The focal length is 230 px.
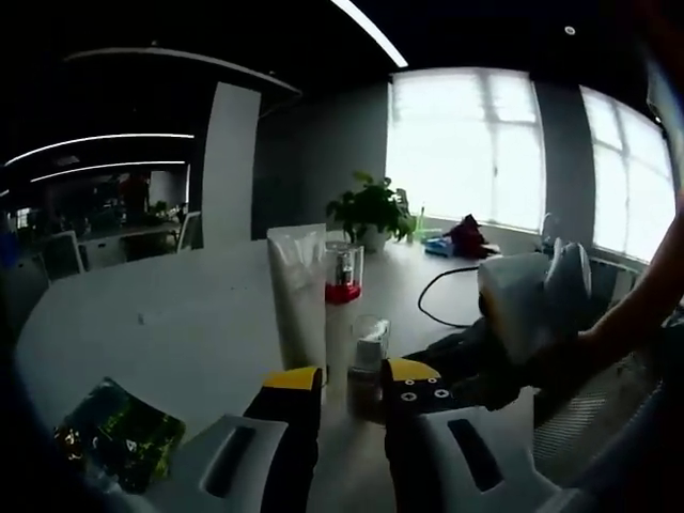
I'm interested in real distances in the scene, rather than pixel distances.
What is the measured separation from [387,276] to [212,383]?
1.817 feet

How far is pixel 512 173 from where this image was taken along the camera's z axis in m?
1.700

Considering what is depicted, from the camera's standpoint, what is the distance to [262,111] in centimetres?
316.5

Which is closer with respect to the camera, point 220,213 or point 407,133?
point 407,133

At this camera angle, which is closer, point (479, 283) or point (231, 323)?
point (479, 283)

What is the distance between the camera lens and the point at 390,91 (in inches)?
85.93

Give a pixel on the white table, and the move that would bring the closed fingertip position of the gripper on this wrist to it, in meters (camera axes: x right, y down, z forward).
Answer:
[182,321], offset (-0.301, 0.069, 0.199)

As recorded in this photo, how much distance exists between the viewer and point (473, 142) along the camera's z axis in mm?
1854

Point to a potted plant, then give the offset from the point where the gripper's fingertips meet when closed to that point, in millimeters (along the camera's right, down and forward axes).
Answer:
(374, 203), offset (114, -267, 784)

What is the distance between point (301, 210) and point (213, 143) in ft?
5.017

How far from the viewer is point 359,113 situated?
2433mm

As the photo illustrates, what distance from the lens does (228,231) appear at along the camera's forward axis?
8.370 ft

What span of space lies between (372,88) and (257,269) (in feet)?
9.068

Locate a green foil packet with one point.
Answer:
(112,433)

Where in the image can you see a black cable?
(421, 297)

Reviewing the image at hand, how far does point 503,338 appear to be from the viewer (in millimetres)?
103

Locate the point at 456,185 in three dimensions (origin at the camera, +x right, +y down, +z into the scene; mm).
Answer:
(1118, -725, 2046)

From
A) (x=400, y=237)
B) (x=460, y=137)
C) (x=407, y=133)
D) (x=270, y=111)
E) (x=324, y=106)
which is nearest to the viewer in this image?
(x=400, y=237)

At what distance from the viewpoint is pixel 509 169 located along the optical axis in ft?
5.610

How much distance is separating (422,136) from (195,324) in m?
2.555

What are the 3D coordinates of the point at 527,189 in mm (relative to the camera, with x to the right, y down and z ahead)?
(1776, -658, 1641)
